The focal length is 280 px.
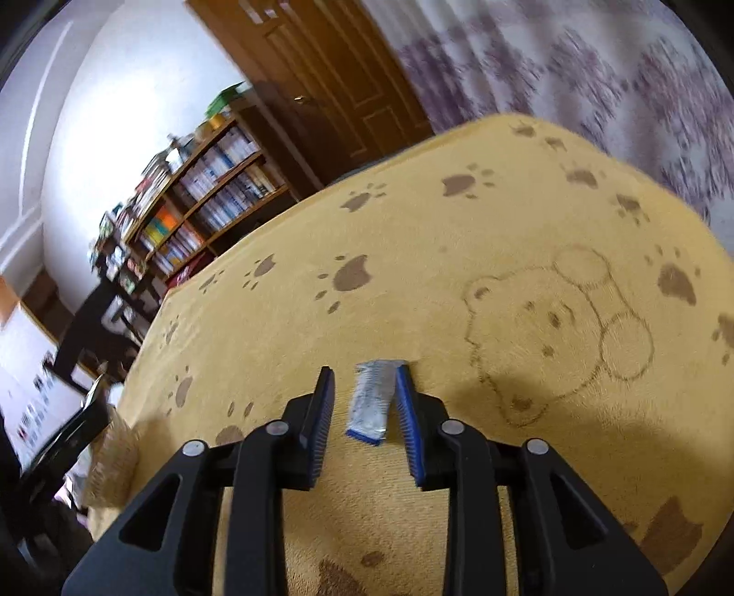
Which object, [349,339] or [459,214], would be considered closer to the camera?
[349,339]

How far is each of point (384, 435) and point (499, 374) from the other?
66 mm

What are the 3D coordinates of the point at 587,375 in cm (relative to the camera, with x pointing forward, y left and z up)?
(10.0, -10.6, -3.5)

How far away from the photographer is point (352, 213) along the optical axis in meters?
0.323

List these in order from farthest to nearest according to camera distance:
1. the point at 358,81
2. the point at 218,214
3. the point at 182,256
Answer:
the point at 182,256, the point at 218,214, the point at 358,81

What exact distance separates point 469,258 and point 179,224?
2.101 m

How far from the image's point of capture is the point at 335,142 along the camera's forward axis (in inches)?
57.51

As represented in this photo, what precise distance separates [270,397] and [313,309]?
83 mm

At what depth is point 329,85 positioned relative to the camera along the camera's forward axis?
120.2 cm

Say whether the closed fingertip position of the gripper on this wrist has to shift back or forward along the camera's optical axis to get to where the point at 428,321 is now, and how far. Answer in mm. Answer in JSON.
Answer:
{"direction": "forward", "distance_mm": 43}

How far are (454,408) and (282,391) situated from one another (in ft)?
0.410

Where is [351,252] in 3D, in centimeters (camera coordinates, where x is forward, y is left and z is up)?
(26.8, 1.3, 4.8)

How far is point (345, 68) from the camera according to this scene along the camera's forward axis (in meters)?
1.122

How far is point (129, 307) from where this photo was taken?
729mm

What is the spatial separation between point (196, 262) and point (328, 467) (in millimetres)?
2052

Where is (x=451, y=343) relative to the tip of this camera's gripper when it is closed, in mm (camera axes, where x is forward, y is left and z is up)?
(25, -48, 13)

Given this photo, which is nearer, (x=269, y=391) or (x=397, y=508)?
(x=397, y=508)

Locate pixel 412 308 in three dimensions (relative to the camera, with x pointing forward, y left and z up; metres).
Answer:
(0.186, -0.031, -0.004)

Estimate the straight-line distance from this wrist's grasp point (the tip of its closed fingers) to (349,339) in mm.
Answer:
69

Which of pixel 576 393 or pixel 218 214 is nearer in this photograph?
pixel 576 393

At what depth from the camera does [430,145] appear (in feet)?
1.126

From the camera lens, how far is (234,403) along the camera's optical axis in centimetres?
21.4

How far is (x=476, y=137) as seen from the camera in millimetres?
302

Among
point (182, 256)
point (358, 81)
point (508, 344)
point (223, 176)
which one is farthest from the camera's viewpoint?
point (182, 256)

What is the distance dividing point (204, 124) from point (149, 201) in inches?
30.35

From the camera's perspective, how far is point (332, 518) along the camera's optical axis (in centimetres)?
11.6

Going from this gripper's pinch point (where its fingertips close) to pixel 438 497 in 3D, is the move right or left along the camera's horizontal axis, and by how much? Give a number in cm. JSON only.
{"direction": "right", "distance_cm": 3.2}
